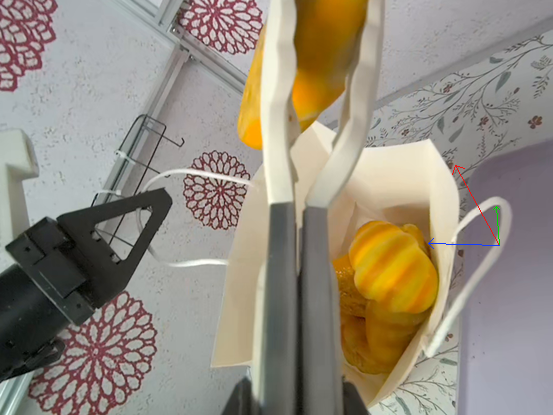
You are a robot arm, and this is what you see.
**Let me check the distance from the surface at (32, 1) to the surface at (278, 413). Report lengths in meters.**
~0.81 metres

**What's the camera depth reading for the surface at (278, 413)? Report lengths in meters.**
Close to 0.08 metres.

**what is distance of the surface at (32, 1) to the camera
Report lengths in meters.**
Estimated at 0.64 metres.

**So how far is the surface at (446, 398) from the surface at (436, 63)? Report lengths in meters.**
roughly 0.51 metres

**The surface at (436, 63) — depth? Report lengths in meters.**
About 0.61 metres from the camera.

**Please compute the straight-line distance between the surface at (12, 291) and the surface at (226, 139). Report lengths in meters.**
Around 0.62 metres.

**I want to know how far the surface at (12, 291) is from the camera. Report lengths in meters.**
Around 0.24 metres.

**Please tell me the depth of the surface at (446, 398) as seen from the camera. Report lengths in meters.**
The surface at (446, 398) sits about 0.38 metres away.

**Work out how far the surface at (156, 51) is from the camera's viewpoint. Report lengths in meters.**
0.75 metres from the camera.

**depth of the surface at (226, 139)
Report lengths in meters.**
Approximately 0.83 metres.

